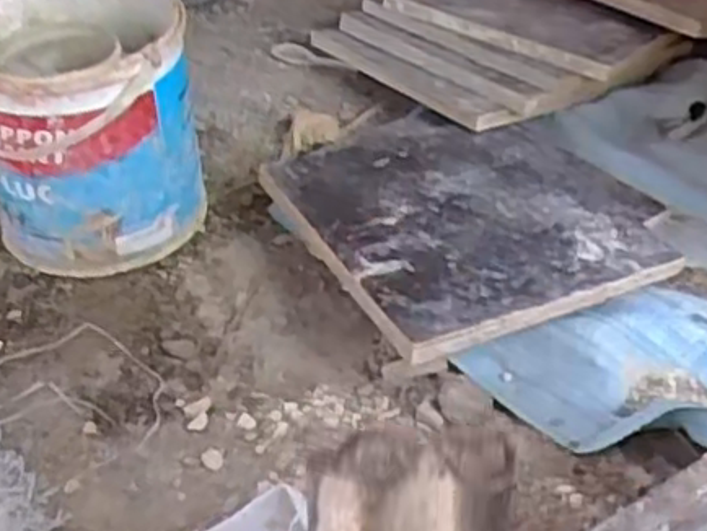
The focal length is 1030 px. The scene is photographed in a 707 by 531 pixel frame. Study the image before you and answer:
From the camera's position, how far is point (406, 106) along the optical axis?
0.95 metres

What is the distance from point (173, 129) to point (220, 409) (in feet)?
0.70

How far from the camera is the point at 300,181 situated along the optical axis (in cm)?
82.2

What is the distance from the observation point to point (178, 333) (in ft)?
2.60

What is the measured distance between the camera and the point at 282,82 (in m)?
1.03

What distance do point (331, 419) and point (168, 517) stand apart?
0.13 meters

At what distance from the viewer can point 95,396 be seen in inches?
29.14

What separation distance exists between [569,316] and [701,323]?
0.332ft

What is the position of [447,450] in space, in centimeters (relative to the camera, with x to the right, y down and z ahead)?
(1.7, 3.3, 18.5)

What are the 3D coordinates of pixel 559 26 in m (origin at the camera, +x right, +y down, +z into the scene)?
(0.197, -0.228, 0.973)

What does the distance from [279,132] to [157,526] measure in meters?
0.43

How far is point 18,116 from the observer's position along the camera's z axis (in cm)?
72.2

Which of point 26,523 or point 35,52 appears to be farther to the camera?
point 35,52

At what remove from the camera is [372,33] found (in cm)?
98.9

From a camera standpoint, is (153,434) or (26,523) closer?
(26,523)

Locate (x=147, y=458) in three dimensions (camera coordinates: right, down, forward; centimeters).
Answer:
(-14.1, 13.2, 71.0)

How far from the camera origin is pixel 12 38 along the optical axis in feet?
2.73

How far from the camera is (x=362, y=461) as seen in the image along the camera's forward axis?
0.18 metres

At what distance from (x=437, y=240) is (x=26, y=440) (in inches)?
12.79

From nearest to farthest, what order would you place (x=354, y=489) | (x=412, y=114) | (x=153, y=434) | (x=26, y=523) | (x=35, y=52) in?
(x=354, y=489), (x=26, y=523), (x=153, y=434), (x=35, y=52), (x=412, y=114)

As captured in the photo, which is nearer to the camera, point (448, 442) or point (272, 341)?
point (448, 442)

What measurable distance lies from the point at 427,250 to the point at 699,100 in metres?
0.39

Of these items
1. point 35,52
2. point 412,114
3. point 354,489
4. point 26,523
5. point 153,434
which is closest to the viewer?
point 354,489
